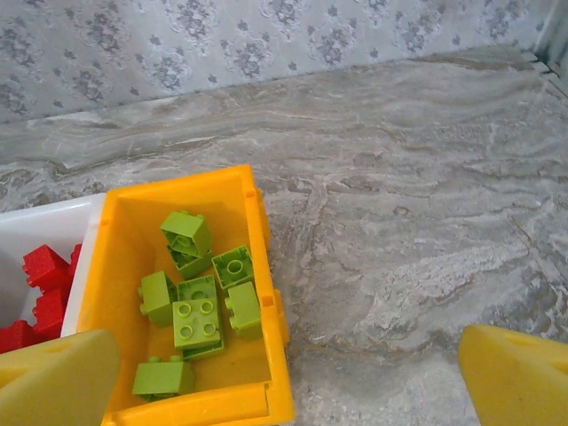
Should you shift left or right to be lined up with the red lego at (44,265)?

left

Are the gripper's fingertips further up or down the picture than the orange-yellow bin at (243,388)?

up

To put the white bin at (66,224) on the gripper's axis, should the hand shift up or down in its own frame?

down

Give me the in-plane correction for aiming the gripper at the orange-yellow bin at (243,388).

left: 0.026 metres / down: 0.114 metres

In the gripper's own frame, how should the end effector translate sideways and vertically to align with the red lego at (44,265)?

left: 0.195 metres / down: 0.085 metres

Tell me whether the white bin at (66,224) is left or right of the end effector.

left

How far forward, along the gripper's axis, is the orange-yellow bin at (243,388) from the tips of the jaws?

0.075 metres

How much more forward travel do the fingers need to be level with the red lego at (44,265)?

0.165 metres

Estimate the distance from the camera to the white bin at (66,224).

0.283 metres

